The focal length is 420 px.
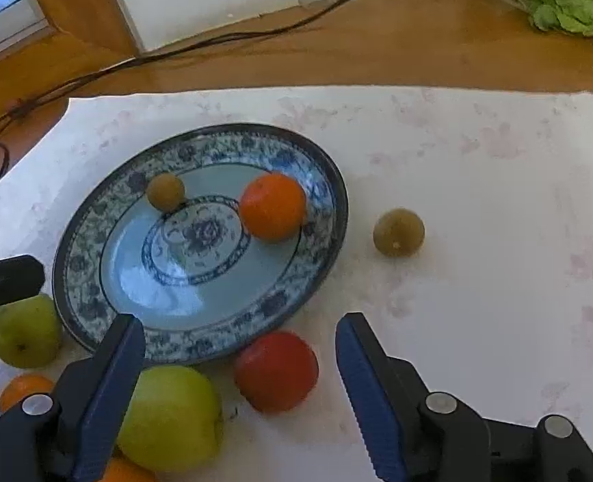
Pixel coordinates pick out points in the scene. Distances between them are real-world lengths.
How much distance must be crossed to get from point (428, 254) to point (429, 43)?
0.824 ft

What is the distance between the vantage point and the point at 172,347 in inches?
7.37

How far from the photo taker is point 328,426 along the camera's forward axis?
0.527 feet

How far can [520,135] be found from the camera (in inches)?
9.57

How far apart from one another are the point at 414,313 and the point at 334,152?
0.411 feet

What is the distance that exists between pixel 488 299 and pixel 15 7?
27.58 inches

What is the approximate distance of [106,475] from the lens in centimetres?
13.1

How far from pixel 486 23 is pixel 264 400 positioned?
410mm

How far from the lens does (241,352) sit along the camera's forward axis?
170 millimetres

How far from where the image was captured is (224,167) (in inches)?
10.65

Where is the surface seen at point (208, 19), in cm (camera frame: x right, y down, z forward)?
(-10.7, -28.5, 48.2)

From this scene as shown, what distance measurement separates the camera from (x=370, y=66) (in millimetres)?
347

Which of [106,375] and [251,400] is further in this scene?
[251,400]

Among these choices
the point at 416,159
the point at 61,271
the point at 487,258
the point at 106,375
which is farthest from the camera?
the point at 416,159

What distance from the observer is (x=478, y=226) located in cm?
20.8

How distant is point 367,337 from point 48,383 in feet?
0.510

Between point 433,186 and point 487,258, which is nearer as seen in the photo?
point 487,258

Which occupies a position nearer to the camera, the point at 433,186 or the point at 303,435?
the point at 303,435

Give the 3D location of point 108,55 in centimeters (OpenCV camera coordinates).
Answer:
(-24.1, -24.2, 47.3)

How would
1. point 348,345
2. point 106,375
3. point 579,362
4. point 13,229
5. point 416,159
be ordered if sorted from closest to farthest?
1. point 106,375
2. point 348,345
3. point 579,362
4. point 416,159
5. point 13,229

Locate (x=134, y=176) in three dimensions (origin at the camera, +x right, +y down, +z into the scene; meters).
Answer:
(-0.111, -0.044, 0.273)

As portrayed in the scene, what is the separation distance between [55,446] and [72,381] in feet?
0.058

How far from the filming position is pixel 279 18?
1.528 ft
